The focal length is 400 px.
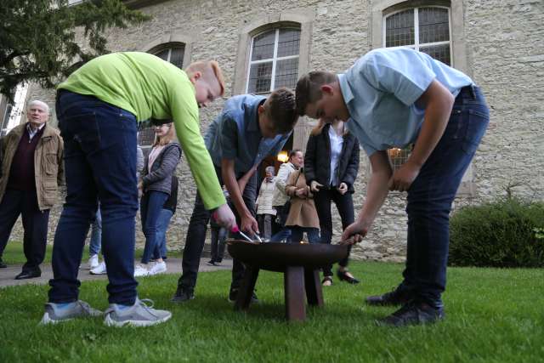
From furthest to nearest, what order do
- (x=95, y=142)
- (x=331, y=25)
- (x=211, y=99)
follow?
(x=331, y=25) > (x=211, y=99) > (x=95, y=142)

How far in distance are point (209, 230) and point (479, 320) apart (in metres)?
8.84

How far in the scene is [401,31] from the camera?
9594 millimetres

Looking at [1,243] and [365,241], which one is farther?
[365,241]

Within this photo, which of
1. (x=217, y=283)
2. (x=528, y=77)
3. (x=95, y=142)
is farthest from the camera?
(x=528, y=77)

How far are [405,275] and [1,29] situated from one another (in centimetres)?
765

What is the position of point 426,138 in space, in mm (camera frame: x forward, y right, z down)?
(1921, 736, -203)

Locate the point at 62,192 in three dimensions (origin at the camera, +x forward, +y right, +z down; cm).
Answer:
(1229, -640, 34)

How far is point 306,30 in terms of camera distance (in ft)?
33.6

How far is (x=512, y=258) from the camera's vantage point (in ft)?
21.2

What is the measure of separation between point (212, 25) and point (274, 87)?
2.78m

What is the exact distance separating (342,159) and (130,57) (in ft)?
9.16

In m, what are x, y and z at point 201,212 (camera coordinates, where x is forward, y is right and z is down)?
(3.10, -0.55, 0.24)

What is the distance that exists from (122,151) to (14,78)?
754cm

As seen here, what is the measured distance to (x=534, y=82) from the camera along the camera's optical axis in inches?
312

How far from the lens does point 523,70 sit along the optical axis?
806cm

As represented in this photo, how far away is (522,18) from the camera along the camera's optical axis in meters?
8.26

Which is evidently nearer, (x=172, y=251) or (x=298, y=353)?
(x=298, y=353)

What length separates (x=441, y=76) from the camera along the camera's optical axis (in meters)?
2.09

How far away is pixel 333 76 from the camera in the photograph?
2.22 metres

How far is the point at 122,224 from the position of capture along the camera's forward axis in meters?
2.10

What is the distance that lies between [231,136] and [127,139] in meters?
0.93

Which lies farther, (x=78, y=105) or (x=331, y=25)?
(x=331, y=25)
